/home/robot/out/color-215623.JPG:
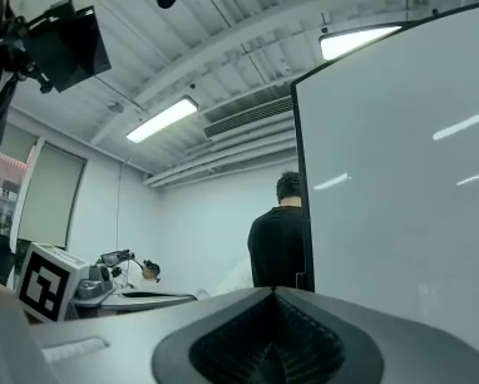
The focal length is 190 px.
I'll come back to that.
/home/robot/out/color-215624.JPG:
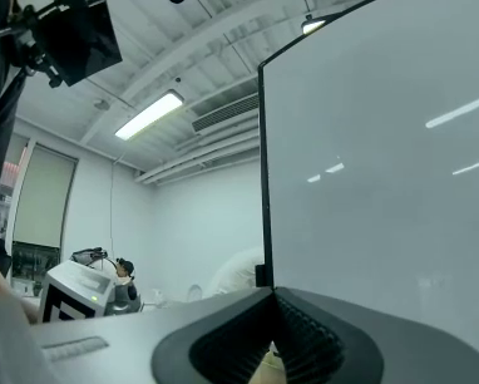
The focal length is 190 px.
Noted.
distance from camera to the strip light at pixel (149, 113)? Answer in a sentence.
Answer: Looking through the camera, the strip light at pixel (149, 113) is about 1.92 m away.
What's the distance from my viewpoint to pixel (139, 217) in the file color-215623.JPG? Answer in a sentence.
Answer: The depth of pixel (139, 217) in the file color-215623.JPG is 3.42 m.
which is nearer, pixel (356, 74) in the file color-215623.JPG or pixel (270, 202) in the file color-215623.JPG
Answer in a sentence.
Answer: The nearer to the camera, of pixel (356, 74) in the file color-215623.JPG and pixel (270, 202) in the file color-215623.JPG, is pixel (356, 74) in the file color-215623.JPG.
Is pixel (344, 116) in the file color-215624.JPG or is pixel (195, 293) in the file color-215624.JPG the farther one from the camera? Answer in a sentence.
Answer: Of pixel (344, 116) in the file color-215624.JPG and pixel (195, 293) in the file color-215624.JPG, the more remote from the camera is pixel (195, 293) in the file color-215624.JPG.
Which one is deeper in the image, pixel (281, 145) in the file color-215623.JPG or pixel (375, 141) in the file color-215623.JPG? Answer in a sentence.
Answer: Of pixel (375, 141) in the file color-215623.JPG and pixel (281, 145) in the file color-215623.JPG, the one sitting further away is pixel (281, 145) in the file color-215623.JPG.
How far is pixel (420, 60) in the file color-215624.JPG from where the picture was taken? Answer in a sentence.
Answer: From the lens, pixel (420, 60) in the file color-215624.JPG is about 0.19 m away.
